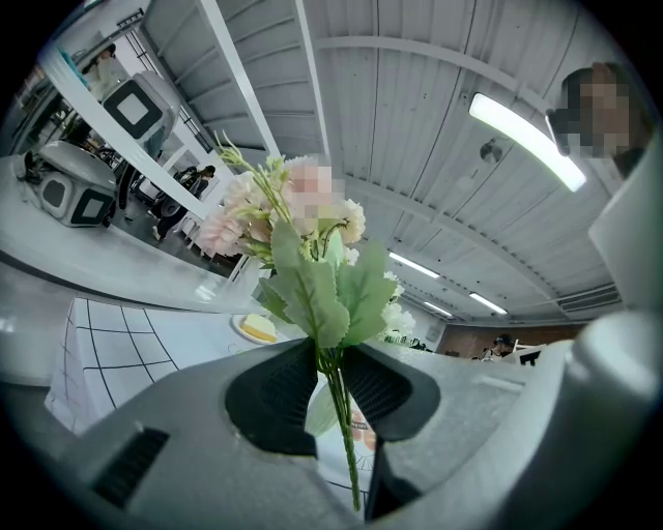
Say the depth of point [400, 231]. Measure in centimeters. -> 307.0
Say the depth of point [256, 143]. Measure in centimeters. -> 64.2
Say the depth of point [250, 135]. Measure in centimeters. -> 59.7
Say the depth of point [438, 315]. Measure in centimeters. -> 435.4
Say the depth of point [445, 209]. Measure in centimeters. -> 197.9
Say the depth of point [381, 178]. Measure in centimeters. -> 219.1
